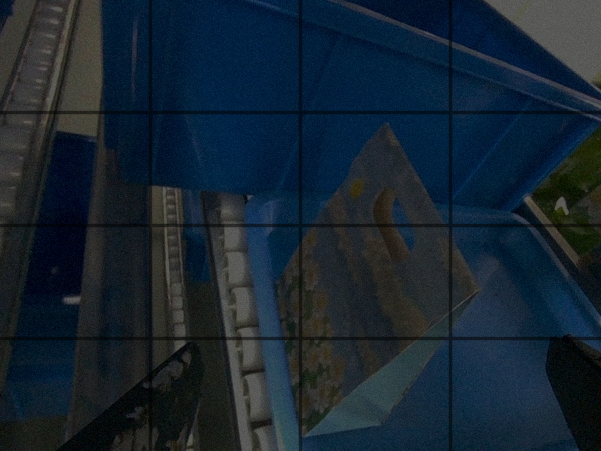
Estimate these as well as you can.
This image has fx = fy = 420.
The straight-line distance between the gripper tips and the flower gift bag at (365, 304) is 4.9 in.
